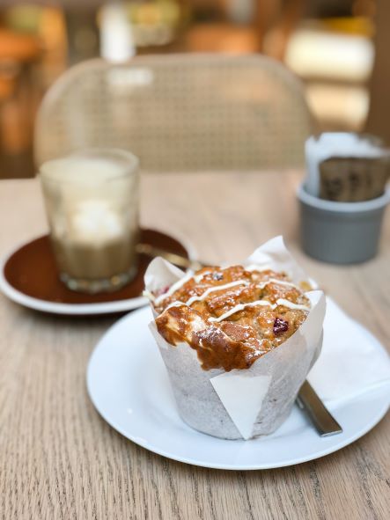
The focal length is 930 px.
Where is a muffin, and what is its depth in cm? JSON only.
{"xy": [237, 340], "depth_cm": 44.8}
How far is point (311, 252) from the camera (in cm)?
65.8
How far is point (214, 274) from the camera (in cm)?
49.8
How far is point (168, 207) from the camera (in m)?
0.762
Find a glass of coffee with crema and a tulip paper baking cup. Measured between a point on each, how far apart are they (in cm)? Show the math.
Glass of coffee with crema: at (92, 217), depth: about 59.9 cm
Tulip paper baking cup: at (251, 384), depth: about 45.0 cm
Difference in the image plane: about 12.7 cm
Depth difference = 59.9 - 45.0 = 14.9 cm
Total distance = sqrt(difference in the image plane^2 + depth difference^2) = sqrt(12.7^2 + 14.9^2) = 19.6 cm
